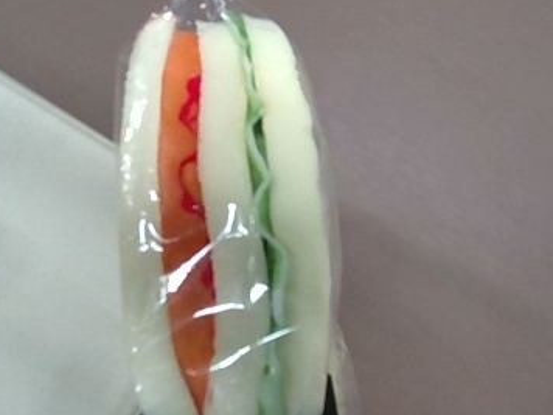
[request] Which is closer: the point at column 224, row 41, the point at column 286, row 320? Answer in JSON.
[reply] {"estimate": "point at column 286, row 320"}
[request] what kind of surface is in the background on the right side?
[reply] a plain, dull brownish-grey surface
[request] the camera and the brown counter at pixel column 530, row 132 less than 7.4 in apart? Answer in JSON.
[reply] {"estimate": false}
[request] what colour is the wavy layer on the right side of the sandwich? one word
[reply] green
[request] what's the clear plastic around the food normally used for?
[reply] wrapping and protecting food
